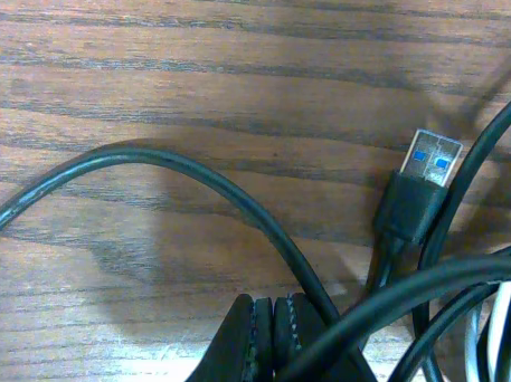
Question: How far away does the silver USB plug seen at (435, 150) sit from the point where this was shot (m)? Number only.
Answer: 0.10

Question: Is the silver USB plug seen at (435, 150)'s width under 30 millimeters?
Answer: yes

